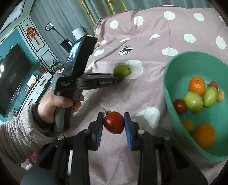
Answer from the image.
Between the red tomato at (114, 122) and the green fruit at (122, 70), the nearer to the camera turns out to be the red tomato.
In camera coordinates, the cloth at (142, 42) has a depth of 0.37 metres.
Of the spot at (131, 69) and the spot at (184, 63), the one nearer the lens is the spot at (184, 63).
The estimated distance from the green fruit at (122, 70) to the red tomato at (114, 122) is 0.18 metres.
Of the pair the spot at (118, 108) and the spot at (179, 51), the one farther out is the spot at (179, 51).
Along the camera's viewing axis, the spot at (175, 99) is 0.14 metres out.
The camera depth at the spot at (142, 127) is 0.13 metres.
The camera is separated from the spot at (59, 50) by 1.71 metres.
